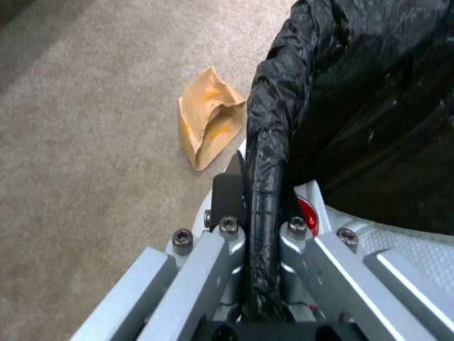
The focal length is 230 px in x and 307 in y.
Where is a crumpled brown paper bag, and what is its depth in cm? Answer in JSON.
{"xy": [207, 123], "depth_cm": 51.4}
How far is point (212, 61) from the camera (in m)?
0.629
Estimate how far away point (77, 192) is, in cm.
43.9
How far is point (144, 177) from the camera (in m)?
0.471
